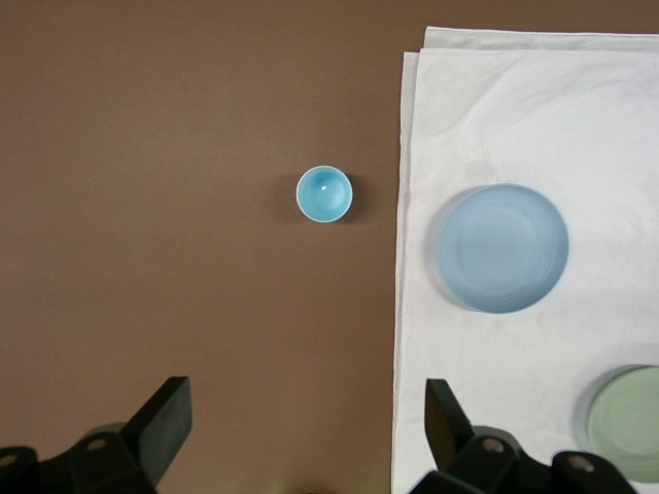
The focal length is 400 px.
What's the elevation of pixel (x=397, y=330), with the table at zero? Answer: 0.000 m
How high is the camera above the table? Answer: 0.629 m
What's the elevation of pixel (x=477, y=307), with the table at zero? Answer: 0.022 m
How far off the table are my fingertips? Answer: 0.476 m
